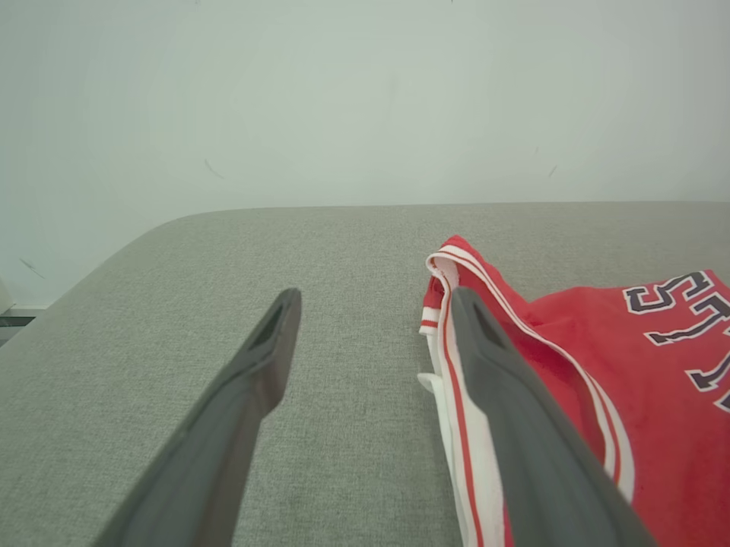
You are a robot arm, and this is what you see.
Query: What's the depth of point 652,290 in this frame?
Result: Roughly 9.6 inches from the viewpoint.
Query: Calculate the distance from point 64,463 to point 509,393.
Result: roughly 9.8 inches
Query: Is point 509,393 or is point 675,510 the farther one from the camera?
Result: Point 675,510 is the more distant one.
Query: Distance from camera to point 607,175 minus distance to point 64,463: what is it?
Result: Around 16.5 inches deeper.
